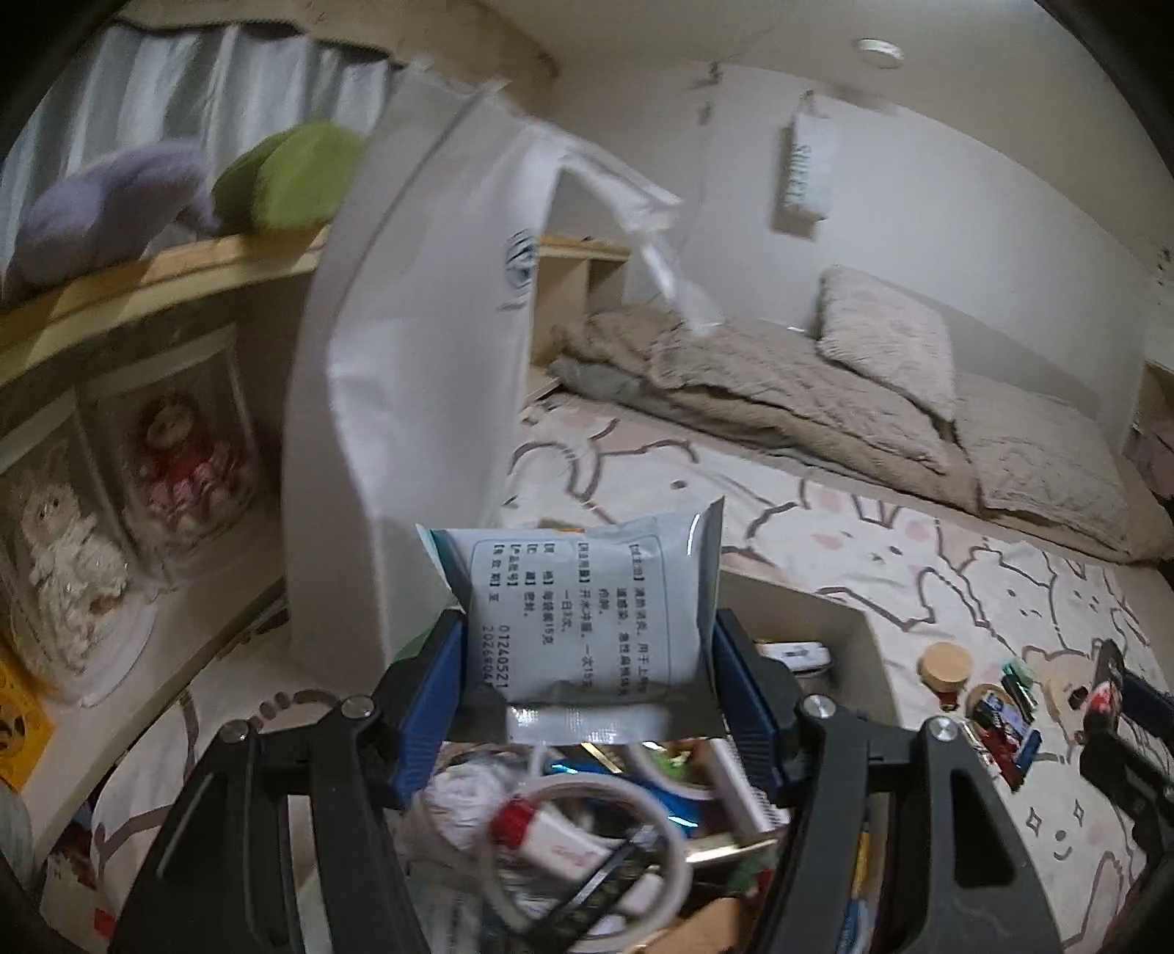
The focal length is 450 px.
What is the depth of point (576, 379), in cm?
86.0
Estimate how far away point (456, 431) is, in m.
0.258
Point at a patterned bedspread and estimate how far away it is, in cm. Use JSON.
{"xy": [927, 581], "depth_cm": 48.9}
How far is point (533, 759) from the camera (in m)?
0.202
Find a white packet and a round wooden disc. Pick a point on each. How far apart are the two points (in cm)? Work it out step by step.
White packet: at (593, 627), depth: about 10.4 cm
Round wooden disc: at (943, 667), depth: about 34.0 cm
Offset across the image: about 40.9 cm
Depth offset = 34.0 - 10.4 = 23.6 cm
Distance = sqrt(offset across the image^2 + depth offset^2) = sqrt(40.9^2 + 23.6^2) = 47.2 cm
